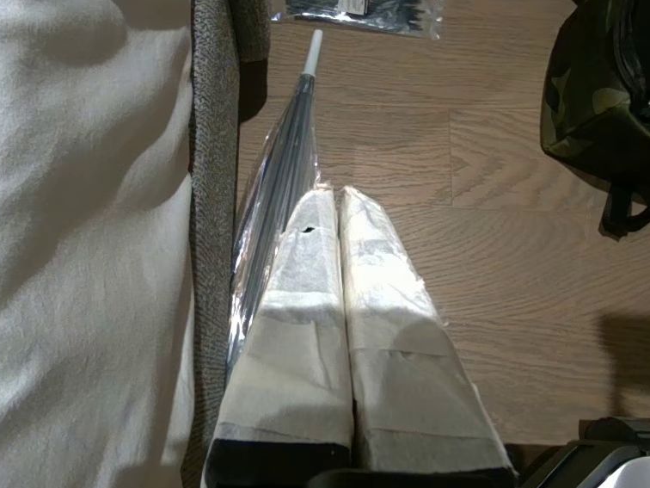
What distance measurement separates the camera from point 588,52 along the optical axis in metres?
0.64

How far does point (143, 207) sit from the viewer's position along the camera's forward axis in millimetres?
250

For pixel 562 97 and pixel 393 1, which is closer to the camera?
pixel 562 97

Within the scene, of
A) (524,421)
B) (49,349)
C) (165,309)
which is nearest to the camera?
(49,349)

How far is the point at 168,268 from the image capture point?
0.27 metres

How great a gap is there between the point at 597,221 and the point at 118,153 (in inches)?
25.32

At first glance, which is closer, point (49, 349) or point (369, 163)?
point (49, 349)

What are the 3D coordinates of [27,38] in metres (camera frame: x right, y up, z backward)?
(-0.089, 0.061, -0.157)

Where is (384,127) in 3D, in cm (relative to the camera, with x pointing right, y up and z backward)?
(7.5, 15.0, -72.3)

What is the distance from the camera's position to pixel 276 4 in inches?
29.57

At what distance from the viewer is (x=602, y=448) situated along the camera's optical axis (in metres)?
0.42

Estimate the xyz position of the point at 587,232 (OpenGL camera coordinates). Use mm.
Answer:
(320, 14, -704)

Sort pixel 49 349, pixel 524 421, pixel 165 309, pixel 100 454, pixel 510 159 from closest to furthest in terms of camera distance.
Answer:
pixel 49 349 → pixel 100 454 → pixel 165 309 → pixel 524 421 → pixel 510 159

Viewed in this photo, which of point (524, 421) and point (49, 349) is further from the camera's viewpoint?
point (524, 421)

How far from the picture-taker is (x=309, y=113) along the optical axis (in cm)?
70.8

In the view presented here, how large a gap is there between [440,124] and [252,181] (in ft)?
0.83

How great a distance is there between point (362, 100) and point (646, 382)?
0.48m

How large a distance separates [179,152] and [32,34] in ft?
0.48

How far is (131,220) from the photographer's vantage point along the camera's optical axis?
0.773 feet

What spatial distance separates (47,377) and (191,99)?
0.732ft

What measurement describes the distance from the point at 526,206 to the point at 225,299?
1.355ft

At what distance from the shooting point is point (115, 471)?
203 millimetres

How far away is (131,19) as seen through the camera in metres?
0.23
